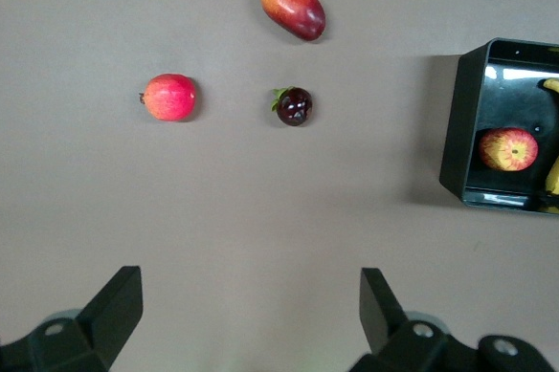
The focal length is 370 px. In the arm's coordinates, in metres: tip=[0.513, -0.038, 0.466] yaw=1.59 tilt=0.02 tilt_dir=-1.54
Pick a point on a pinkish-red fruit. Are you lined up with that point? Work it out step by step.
Pinkish-red fruit: pixel (169, 97)
Where the gripper would land: (274, 158)
Offset right in the image ≈ -0.155 m
Offset up in the image ≈ 0.105 m
Image right, in the arm's axes = (cos(yaw), sin(yaw)) = (cos(1.59), sin(1.59)) = (-0.019, 1.000)
Image up, in the arm's axes = (-sin(yaw), cos(yaw)) = (-1.000, -0.019)
Move = offset right · image right + offset up · image up = -0.155 · (-0.019, 1.000) + 0.105 · (-1.000, -0.019) = (-0.102, -0.157) m
Goal = tip + move = (0.513, -0.038) + (-0.102, -0.157) = (0.411, -0.195) m
Length of the move = √((-0.102)² + (-0.157)²) = 0.187 m
Lined up (within 0.02 m)? 0.187 ≥ 0.02, so no
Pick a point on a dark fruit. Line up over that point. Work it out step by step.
Dark fruit: pixel (294, 105)
Where the gripper would land: (274, 158)
Offset right in the image ≈ 0.034 m
Offset up in the image ≈ 0.088 m
Image right, in the arm's axes = (cos(yaw), sin(yaw)) = (cos(1.59), sin(1.59)) = (-0.019, 1.000)
Image up, in the arm's axes = (-sin(yaw), cos(yaw)) = (-1.000, -0.019)
Move = offset right · image right + offset up · image up = 0.034 · (-0.019, 1.000) + 0.088 · (-1.000, -0.019) = (-0.089, 0.032) m
Goal = tip + move = (0.513, -0.038) + (-0.089, 0.032) = (0.424, -0.006) m
Length of the move = √((-0.089)² + 0.032²) = 0.095 m
Lined up to begin with (within 0.02 m)? 0.095 ≥ 0.02, so no
